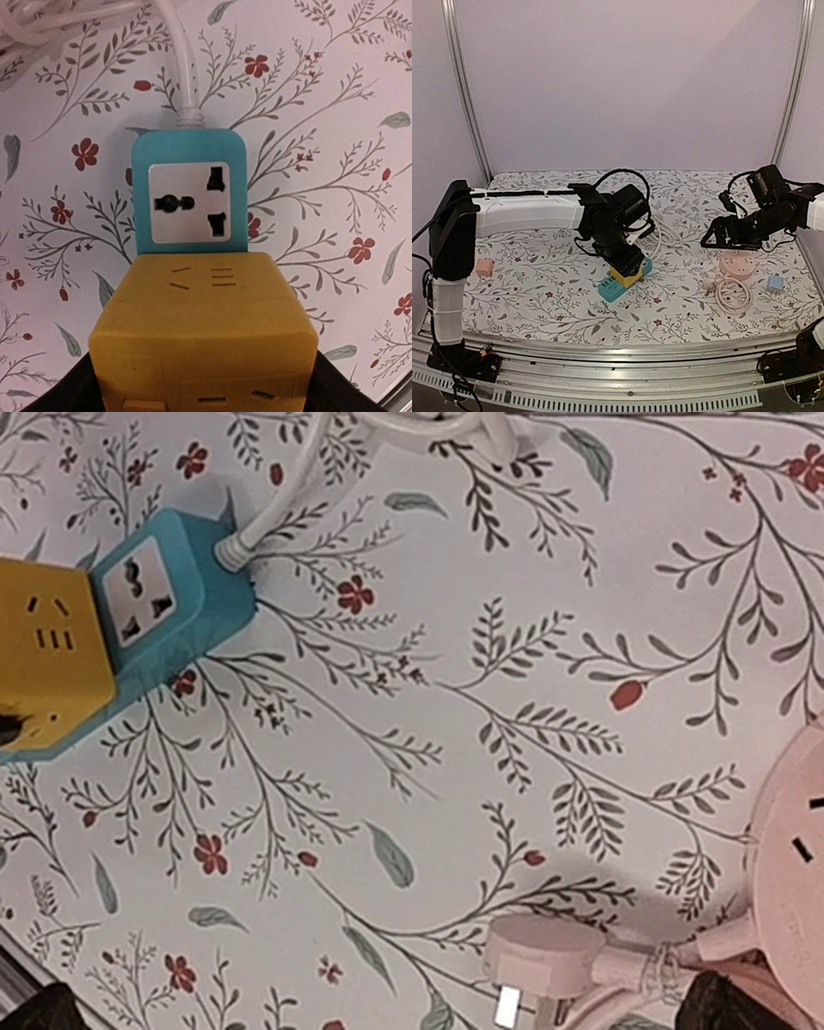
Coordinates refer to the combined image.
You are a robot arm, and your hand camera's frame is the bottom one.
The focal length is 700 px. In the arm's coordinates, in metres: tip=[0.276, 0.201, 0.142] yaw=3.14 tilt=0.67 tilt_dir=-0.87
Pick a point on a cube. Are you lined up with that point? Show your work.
Cube: at (13, 654)
Where the gripper would land if lowered vertically: (572, 853)
Gap right in the image ≈ -0.171 m
Gap up in the image ≈ 0.070 m
Image right, in the arm's axes = (cos(yaw), sin(yaw)) = (cos(3.14), sin(3.14)) = (-1.000, 0.002)
Image up, in the arm's axes = (-sin(yaw), cos(yaw)) = (-0.002, -1.000)
Move = gap right × image right + gap up × image up = -0.171 × (-1.000, 0.002) + 0.070 × (-0.002, -1.000) = (0.171, -0.070) m
Goal = tip + move = (0.276, 0.201) + (0.171, -0.070) = (0.447, 0.131) m
Distance to move = √(0.171² + (-0.070)²) = 0.185 m
Lined up (within 0.02 m)? 0.185 ≥ 0.02, so no
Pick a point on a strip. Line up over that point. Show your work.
Strip: at (163, 613)
Where the gripper would land if lowered vertically: (572, 853)
Gap right in the image ≈ -0.140 m
Gap up in the image ≈ 0.086 m
Image right, in the arm's axes = (cos(yaw), sin(yaw)) = (cos(3.14), sin(3.14)) = (-1.000, 0.002)
Image up, in the arm's axes = (-sin(yaw), cos(yaw)) = (-0.002, -1.000)
Move = gap right × image right + gap up × image up = -0.140 × (-1.000, 0.002) + 0.086 × (-0.002, -1.000) = (0.140, -0.086) m
Goal = tip + move = (0.276, 0.201) + (0.140, -0.086) = (0.416, 0.115) m
Distance to move = √(0.140² + (-0.086)²) = 0.164 m
Already lined up (within 0.02 m)? 0.164 ≥ 0.02, so no
